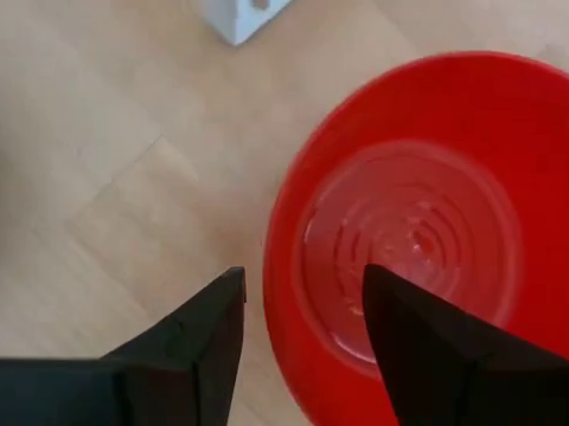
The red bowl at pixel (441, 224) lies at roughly 14.1 cm from the camera.
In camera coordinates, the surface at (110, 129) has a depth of 13.4 cm.
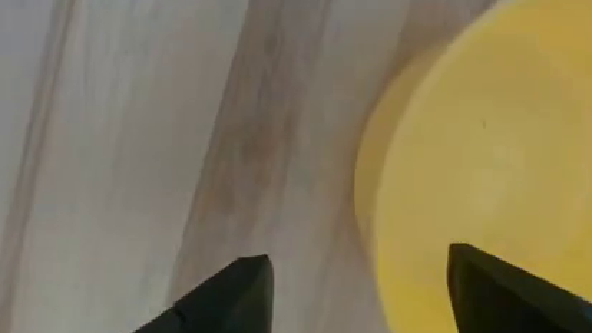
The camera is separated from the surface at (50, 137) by 12.7 cm.
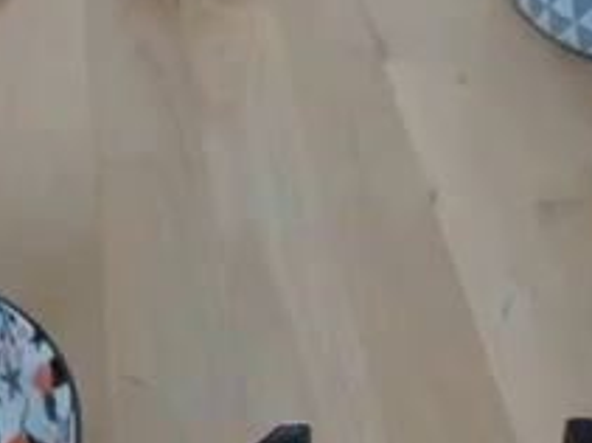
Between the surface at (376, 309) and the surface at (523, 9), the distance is 22.2 cm.
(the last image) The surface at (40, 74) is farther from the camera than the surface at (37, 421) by 16.0 cm.
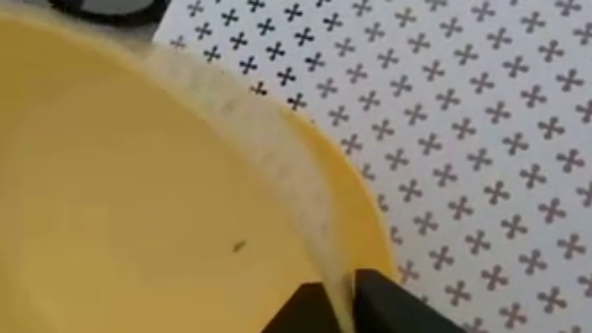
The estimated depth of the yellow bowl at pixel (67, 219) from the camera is 14.4 cm.
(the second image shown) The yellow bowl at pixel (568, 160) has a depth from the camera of 16.1 cm.
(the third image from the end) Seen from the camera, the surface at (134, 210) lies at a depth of 13.7 cm.
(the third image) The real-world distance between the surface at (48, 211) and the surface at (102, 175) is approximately 2.9 cm.
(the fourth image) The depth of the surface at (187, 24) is 22.2 cm.
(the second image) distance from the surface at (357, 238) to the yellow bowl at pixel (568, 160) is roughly 8.1 cm
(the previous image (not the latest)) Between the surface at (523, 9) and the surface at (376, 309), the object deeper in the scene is the surface at (523, 9).
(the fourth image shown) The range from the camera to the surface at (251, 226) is 13.5 cm.
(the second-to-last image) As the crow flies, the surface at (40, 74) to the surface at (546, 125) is 23.5 cm.
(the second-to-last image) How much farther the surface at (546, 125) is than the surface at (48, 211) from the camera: 6.6 cm.
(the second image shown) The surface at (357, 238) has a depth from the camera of 15.6 cm.
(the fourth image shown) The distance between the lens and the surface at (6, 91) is 12.6 cm.
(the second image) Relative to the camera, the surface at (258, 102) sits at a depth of 13.8 cm.
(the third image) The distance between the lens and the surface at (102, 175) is 38.6 cm.
